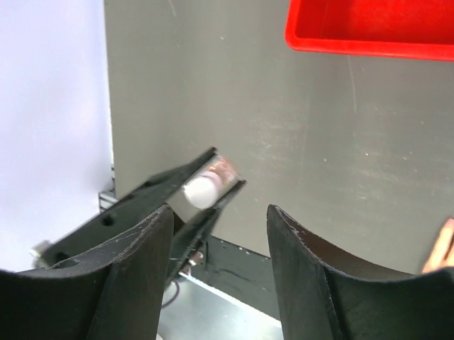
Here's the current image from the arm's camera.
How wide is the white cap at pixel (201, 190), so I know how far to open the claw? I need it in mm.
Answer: About 23 mm.
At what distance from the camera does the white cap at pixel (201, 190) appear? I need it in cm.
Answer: About 16.4 cm.
